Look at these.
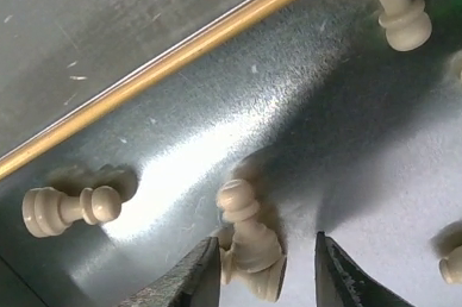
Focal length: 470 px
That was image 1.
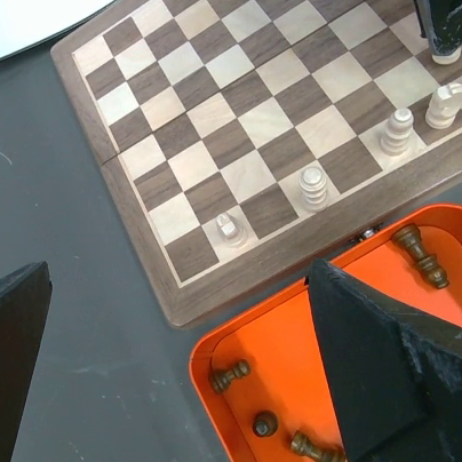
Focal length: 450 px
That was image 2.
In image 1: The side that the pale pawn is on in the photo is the left.
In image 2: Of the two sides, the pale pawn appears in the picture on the right.
